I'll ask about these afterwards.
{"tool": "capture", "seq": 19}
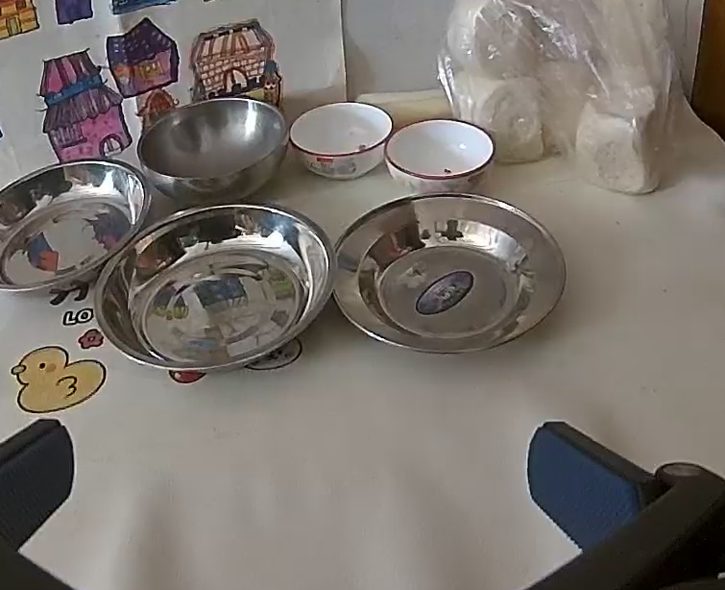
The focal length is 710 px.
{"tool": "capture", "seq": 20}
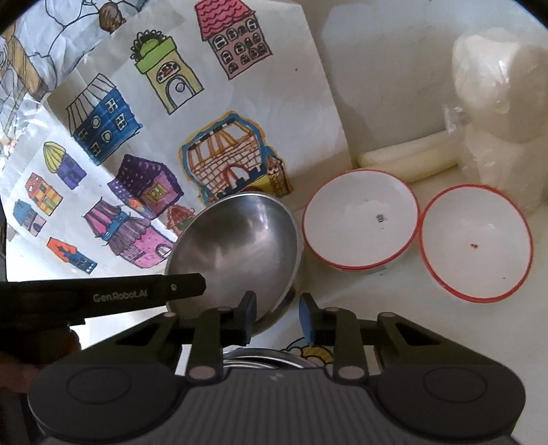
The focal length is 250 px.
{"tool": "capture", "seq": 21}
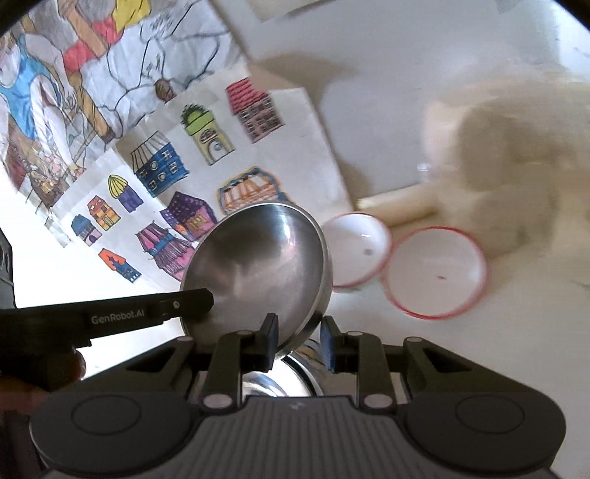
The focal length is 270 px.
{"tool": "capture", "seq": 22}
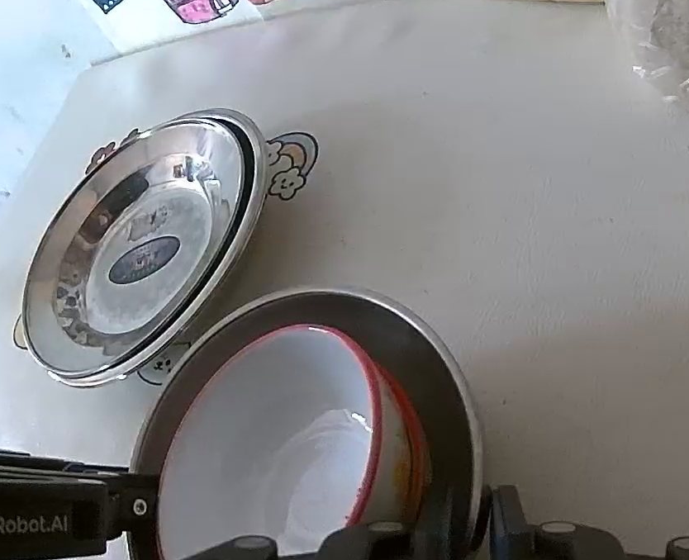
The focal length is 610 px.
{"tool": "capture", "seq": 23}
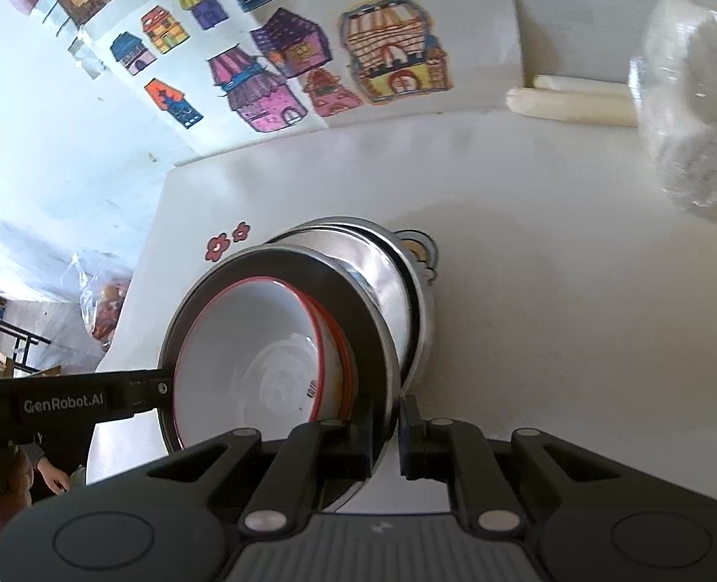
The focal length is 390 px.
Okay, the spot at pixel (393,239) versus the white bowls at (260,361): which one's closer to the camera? white bowls at (260,361)
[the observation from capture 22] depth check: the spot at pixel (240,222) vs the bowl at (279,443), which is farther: spot at pixel (240,222)
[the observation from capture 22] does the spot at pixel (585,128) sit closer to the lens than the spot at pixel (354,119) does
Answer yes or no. yes
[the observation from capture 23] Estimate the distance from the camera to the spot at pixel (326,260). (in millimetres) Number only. 149
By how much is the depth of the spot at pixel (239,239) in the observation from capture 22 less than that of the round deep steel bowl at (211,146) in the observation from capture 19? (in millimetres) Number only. 326
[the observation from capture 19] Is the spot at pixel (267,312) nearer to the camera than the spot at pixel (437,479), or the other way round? spot at pixel (437,479)
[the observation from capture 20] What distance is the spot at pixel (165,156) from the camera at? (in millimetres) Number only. 190
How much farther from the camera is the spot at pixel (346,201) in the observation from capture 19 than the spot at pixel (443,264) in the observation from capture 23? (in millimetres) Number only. 315
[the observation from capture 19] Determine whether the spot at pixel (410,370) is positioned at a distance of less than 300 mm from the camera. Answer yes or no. no
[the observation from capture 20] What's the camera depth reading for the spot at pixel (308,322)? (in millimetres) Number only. 100
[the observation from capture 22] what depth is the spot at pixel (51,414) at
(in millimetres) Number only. 326
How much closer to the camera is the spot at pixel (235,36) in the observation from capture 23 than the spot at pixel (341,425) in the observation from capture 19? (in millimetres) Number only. 140
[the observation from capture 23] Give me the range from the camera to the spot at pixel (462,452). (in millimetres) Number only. 78
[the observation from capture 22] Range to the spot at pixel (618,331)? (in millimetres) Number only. 197
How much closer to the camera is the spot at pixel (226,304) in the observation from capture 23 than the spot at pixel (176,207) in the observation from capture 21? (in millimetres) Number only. 129
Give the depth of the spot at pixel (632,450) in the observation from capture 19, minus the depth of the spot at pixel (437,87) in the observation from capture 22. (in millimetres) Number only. 82
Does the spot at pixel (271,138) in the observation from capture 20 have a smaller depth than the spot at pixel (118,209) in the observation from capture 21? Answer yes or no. yes
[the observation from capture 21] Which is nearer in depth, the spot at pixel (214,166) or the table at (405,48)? table at (405,48)
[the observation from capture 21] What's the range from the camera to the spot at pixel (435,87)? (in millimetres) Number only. 208
